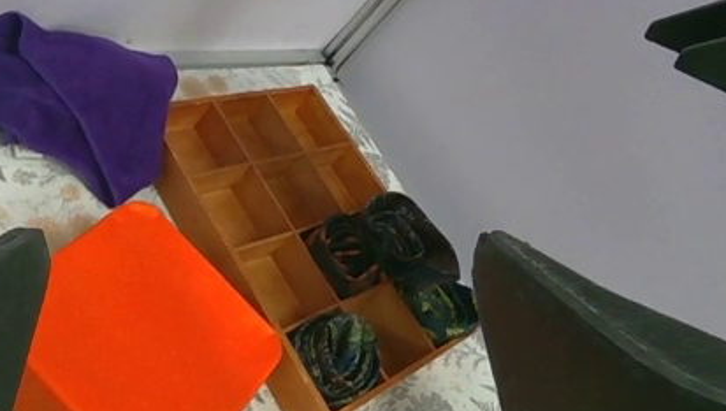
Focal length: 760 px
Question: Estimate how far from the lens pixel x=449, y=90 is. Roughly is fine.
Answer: The distance from the camera to pixel x=449, y=90 is 40 in.

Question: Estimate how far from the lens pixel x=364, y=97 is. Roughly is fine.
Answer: The distance from the camera to pixel x=364, y=97 is 44 in.

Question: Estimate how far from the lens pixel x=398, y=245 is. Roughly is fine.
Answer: The distance from the camera to pixel x=398, y=245 is 32 in.

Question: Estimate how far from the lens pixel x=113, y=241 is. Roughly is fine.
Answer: The distance from the camera to pixel x=113, y=241 is 23 in.

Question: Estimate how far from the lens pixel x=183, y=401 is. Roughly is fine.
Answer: The distance from the camera to pixel x=183, y=401 is 22 in.

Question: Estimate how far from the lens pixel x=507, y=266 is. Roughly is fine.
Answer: The distance from the camera to pixel x=507, y=266 is 5 in.

